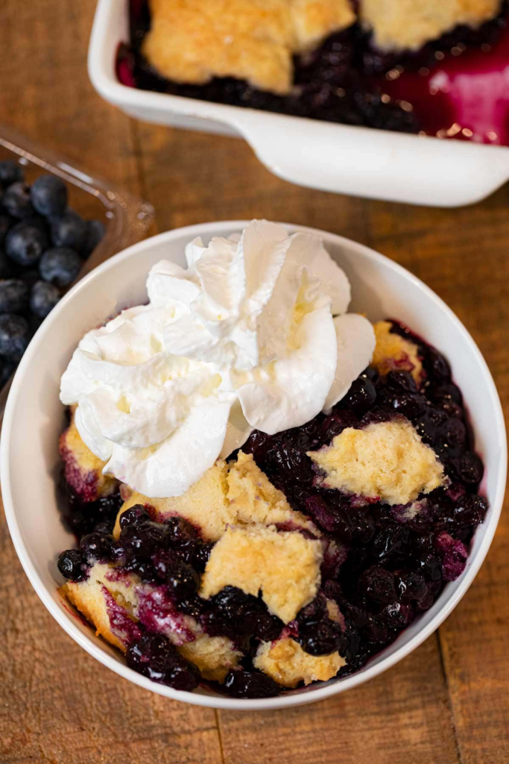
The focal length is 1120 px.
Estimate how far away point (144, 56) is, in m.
0.42
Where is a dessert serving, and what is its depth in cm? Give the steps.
Pixel: (260, 473)
Opposite edges: (256, 221), (264, 694)
Span in the image = sqrt((264 - 256)^2 + (694 - 221)^2) = 473 px
Real span ≈ 14.2 cm
Distance = focal length * real span / span in the image = 1120 * 14.2 / 473 = 33.6 cm
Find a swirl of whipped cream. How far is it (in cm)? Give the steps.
Pixel: (216, 357)
Opposite edges: (83, 440), (344, 275)
Span in the image = sqrt((344 - 83)^2 + (440 - 275)^2) = 309 px
Real span ≈ 9.3 cm
Distance = focal length * real span / span in the image = 1120 * 9.3 / 309 = 33.7 cm
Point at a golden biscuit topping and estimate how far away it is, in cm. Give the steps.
Pixel: (381, 462)
Opposite edges: (308, 454), (442, 468)
Span in the image = sqrt((442 - 308)^2 + (468 - 454)^2) = 135 px
Real span ≈ 4.0 cm
Distance = focal length * real span / span in the image = 1120 * 4.0 / 135 = 33.2 cm
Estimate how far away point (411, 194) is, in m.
0.39
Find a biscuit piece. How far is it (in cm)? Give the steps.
Pixel: (226, 501)
Opposite edges: (121, 506), (305, 515)
Span in the image = sqrt((305 - 121)^2 + (515 - 506)^2) = 184 px
Real span ≈ 5.4 cm
Distance = focal length * real span / span in the image = 1120 * 5.4 / 184 = 32.9 cm
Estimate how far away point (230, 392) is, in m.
0.34
